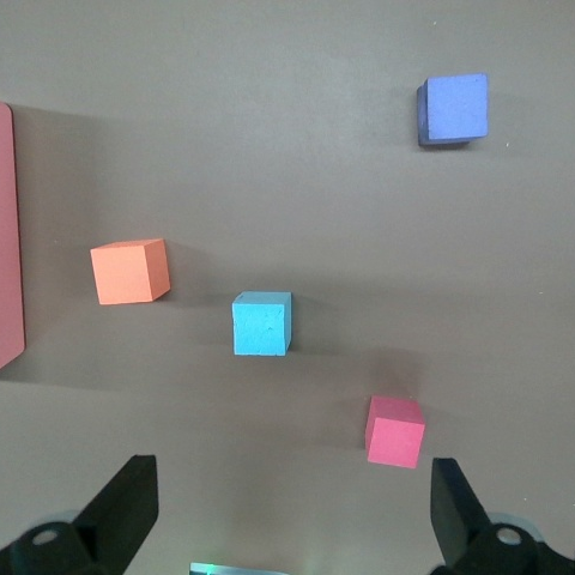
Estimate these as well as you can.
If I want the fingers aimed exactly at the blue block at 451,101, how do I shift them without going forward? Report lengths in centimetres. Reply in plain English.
The offset is 13.3 centimetres right and 22.5 centimetres up.
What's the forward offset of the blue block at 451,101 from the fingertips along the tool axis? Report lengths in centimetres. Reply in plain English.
Looks like 31.3 centimetres.
